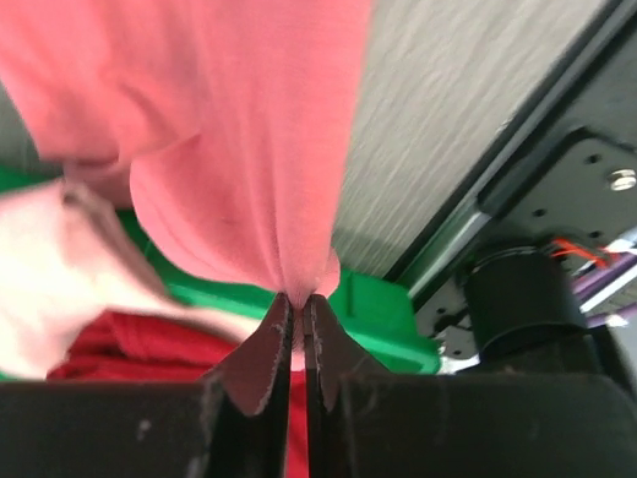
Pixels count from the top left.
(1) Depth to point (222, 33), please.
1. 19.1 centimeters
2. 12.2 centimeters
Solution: 1
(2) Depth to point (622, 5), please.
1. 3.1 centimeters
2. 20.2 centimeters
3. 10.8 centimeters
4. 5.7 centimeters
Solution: 2
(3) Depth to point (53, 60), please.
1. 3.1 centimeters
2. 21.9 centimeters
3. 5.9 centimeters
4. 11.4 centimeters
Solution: 2
